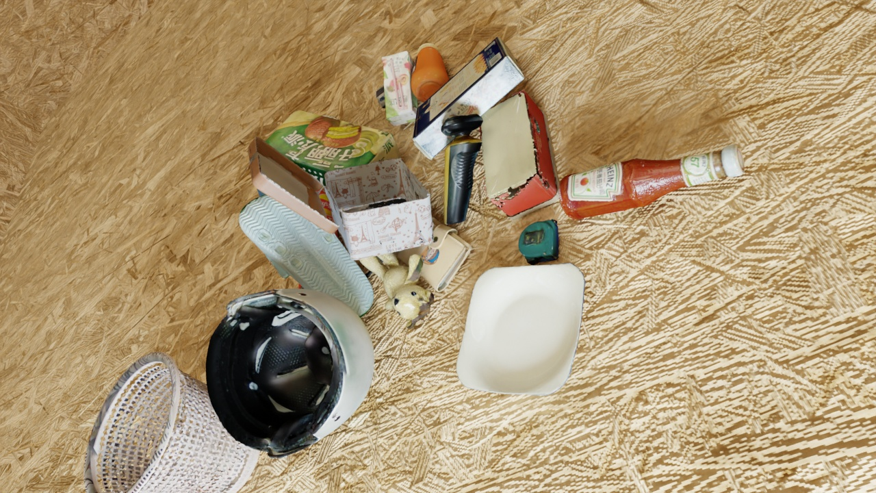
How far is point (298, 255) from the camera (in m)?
0.94
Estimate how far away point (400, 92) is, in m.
1.10
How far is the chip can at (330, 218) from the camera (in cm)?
108.6
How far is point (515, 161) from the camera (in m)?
0.83
